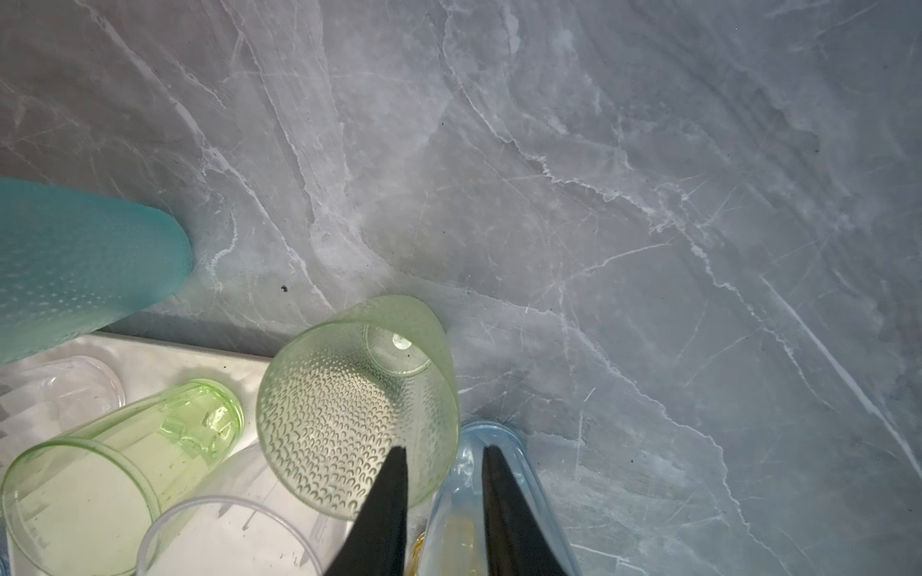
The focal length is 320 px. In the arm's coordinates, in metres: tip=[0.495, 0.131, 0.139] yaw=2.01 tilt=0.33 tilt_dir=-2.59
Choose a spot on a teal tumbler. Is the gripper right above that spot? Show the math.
Teal tumbler: at (94, 255)
Going straight down, the gripper lands at: (453, 330)
Gap right in the picture ≈ -0.167 m
Gap up in the picture ≈ 0.051 m
Picture right, in the arm's axes = (cos(yaw), sin(yaw)) = (cos(2.01), sin(2.01)) = (-0.425, 0.905)
Picture up, in the arm's axes = (-sin(yaw), cos(yaw)) = (-0.905, -0.425)
Move = gap right * picture right + gap up * picture up = -0.167 * (-0.425, 0.905) + 0.051 * (-0.905, -0.425) = (0.025, -0.173) m
Goal = tip + move = (0.495, 0.131) + (0.025, -0.173) = (0.520, -0.042) m
Distance to move = sqrt(0.025^2 + (-0.173)^2) = 0.175 m
Lined up (within 0.02 m)? 0.175 >= 0.02, so no
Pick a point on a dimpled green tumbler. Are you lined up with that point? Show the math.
Dimpled green tumbler: at (353, 404)
Going straight down, the gripper lands at: (453, 330)
Gap right in the picture ≈ -0.055 m
Gap up in the picture ≈ -0.028 m
Picture right, in the arm's axes = (cos(yaw), sin(yaw)) = (cos(2.01), sin(2.01)) = (-0.425, 0.905)
Picture up, in the arm's axes = (-sin(yaw), cos(yaw)) = (-0.905, -0.425)
Move = gap right * picture right + gap up * picture up = -0.055 * (-0.425, 0.905) + (-0.028) * (-0.905, -0.425) = (0.049, -0.038) m
Goal = tip + move = (0.495, 0.131) + (0.049, -0.038) = (0.544, 0.093) m
Distance to move = sqrt(0.049^2 + (-0.038)^2) = 0.062 m
Lined up (within 0.02 m)? 0.062 >= 0.02, so no
